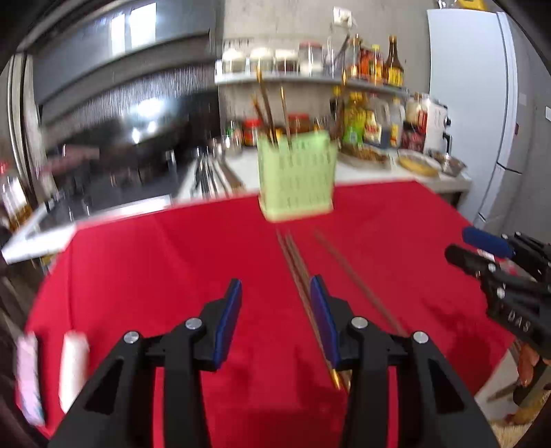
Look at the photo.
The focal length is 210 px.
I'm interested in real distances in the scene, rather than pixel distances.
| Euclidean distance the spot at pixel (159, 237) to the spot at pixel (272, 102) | 67.7 cm |
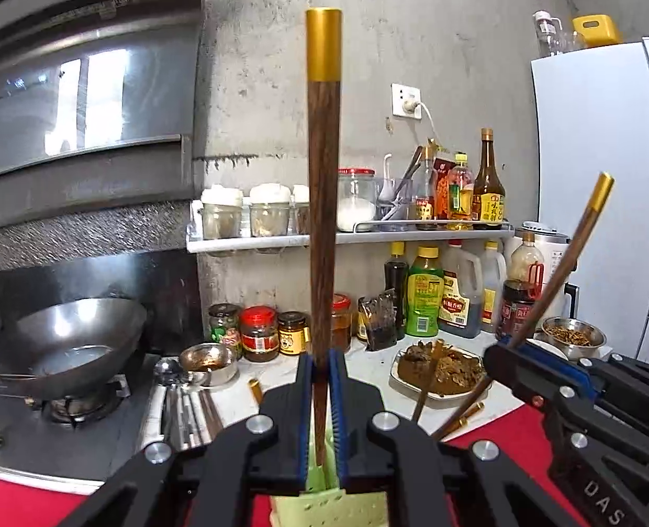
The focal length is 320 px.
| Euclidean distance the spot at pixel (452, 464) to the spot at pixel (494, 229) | 82.8 cm |
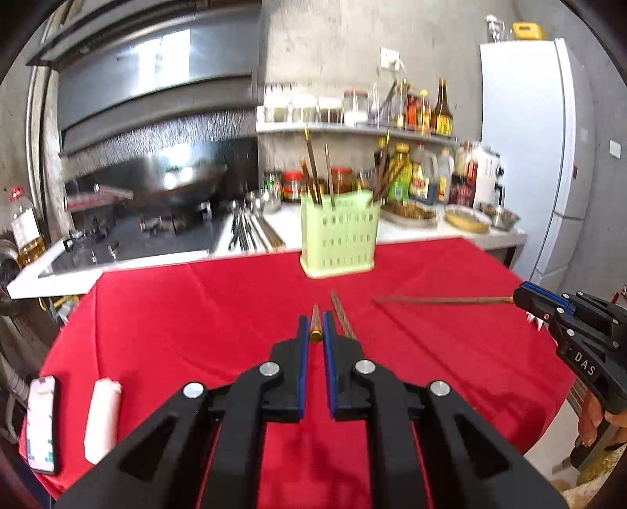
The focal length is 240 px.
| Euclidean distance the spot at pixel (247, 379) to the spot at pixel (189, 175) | 84.8 cm |
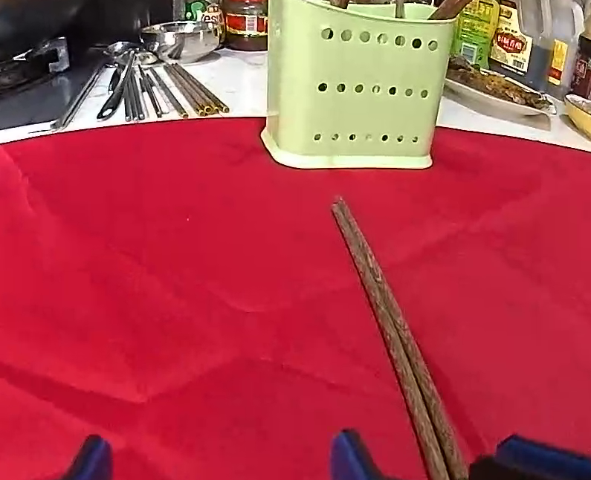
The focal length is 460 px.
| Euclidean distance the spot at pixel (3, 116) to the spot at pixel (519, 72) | 88.8 cm |
